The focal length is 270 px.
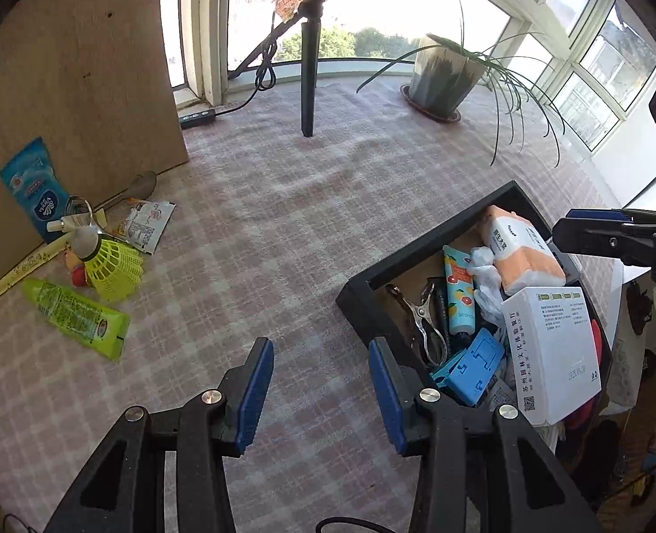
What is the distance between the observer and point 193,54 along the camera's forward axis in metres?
0.250

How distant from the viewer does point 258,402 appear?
0.086 meters

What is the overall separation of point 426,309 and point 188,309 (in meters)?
0.206

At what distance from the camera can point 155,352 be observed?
0.184 metres

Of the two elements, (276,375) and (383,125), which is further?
(383,125)

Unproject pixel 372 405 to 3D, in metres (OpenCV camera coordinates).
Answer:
(0.037, 0.114, 0.201)

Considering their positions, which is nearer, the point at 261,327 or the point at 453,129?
the point at 261,327

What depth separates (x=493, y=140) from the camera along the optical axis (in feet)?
1.485

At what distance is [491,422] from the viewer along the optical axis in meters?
0.062

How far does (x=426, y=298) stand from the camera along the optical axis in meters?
0.241

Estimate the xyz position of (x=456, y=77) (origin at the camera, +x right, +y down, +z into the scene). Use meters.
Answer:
(0.212, -0.310, 0.330)

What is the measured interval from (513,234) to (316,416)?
10.28 inches

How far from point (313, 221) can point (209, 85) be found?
0.869 ft

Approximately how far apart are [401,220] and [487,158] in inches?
11.15

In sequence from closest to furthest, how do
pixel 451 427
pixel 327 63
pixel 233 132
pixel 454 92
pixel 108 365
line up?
pixel 451 427, pixel 108 365, pixel 233 132, pixel 454 92, pixel 327 63

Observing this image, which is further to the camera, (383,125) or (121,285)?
(383,125)

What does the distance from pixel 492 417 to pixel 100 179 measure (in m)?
0.364

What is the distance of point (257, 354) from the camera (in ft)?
0.339

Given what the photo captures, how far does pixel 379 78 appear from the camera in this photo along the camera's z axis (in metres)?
0.462

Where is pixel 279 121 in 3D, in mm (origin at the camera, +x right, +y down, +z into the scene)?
(-66, -199, 331)

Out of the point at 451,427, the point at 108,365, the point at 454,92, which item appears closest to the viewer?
the point at 451,427

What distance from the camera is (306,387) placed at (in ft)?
0.653

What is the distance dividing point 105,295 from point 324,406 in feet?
0.708
